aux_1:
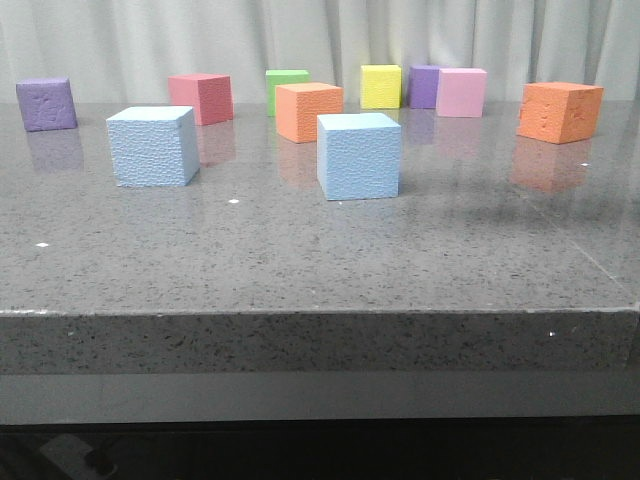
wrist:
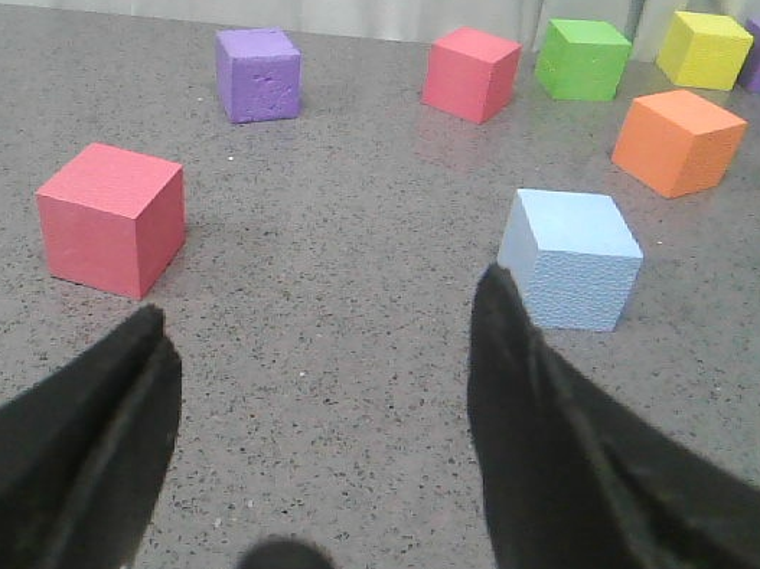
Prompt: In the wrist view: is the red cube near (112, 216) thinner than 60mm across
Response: no

